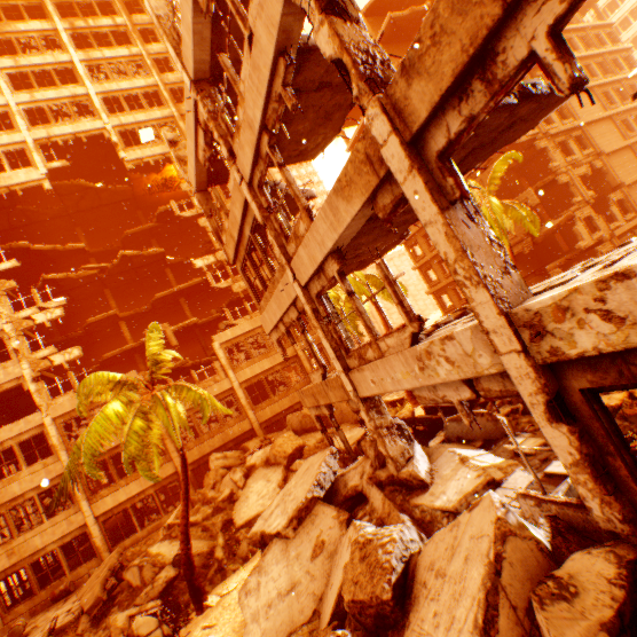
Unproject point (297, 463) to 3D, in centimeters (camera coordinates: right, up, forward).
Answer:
(-97, -685, 1749)

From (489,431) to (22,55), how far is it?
37947 millimetres

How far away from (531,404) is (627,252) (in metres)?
2.12

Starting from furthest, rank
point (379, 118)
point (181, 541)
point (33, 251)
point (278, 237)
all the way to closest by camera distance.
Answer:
point (33, 251) > point (181, 541) > point (278, 237) > point (379, 118)

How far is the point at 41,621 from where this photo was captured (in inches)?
679

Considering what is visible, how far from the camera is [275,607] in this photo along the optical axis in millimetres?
7814

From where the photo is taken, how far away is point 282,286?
10.2 meters

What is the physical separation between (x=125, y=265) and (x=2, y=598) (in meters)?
20.6

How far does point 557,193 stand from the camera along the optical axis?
3368 cm

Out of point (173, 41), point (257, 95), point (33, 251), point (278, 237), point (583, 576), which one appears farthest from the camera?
point (33, 251)

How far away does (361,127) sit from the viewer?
38077mm

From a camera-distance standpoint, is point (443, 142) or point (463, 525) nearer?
point (443, 142)

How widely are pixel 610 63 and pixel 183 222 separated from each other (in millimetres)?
43349

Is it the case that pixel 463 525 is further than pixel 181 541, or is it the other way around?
pixel 181 541

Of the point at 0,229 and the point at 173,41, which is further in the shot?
the point at 0,229

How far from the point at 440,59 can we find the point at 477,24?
460 mm

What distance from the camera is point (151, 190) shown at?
104 feet

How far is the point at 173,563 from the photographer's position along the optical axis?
557 inches

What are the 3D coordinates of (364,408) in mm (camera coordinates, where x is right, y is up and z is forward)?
(1113, -2119, 8661)

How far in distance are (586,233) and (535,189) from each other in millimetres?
5223

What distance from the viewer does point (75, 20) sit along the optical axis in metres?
28.8

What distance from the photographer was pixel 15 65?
86.4 feet

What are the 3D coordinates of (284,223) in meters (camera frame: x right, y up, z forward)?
(-0.82, 2.35, 9.10)
